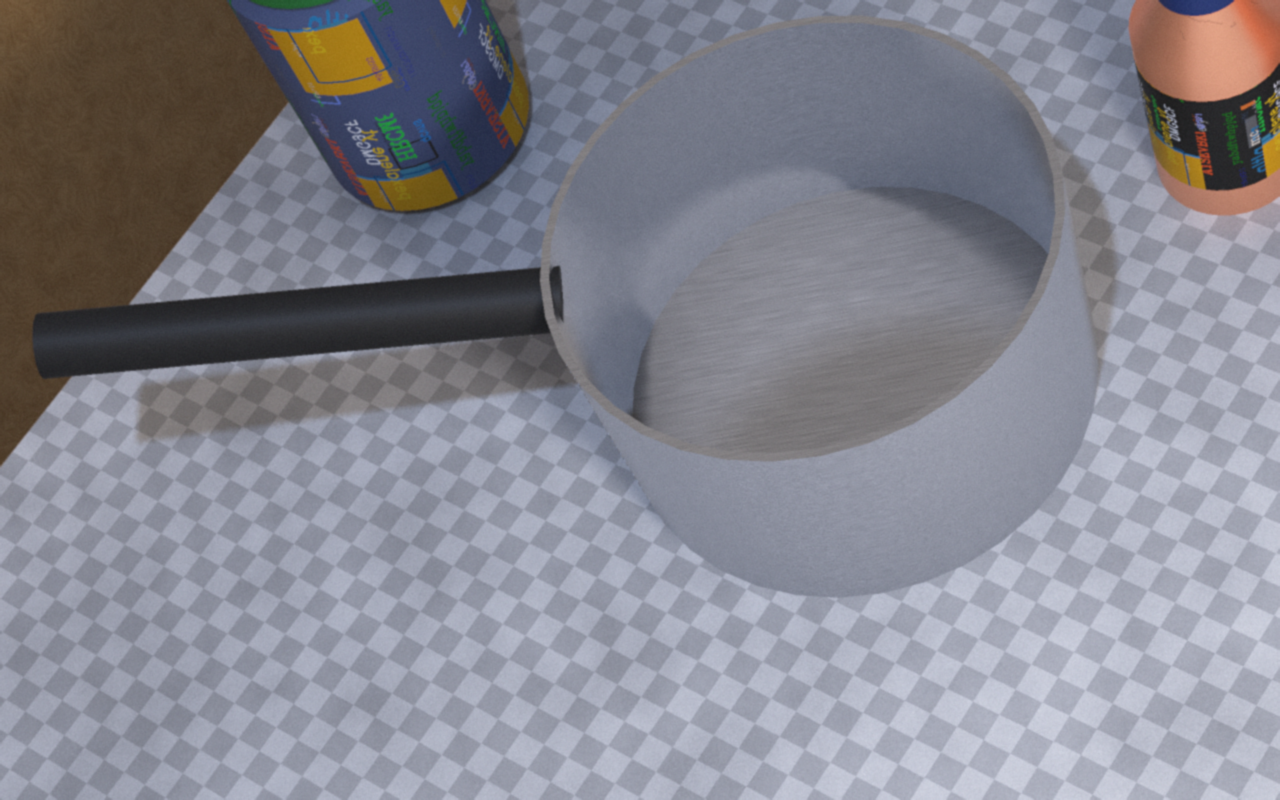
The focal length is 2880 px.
1. Depth reading at point (1238, 181) in mm?
967
2. Depth reading at the pot at (763, 305) in mm?
1011
3. Depth reading at point (714, 236) in mm?
1025
4. Depth reading at point (1053, 389) in mm?
911
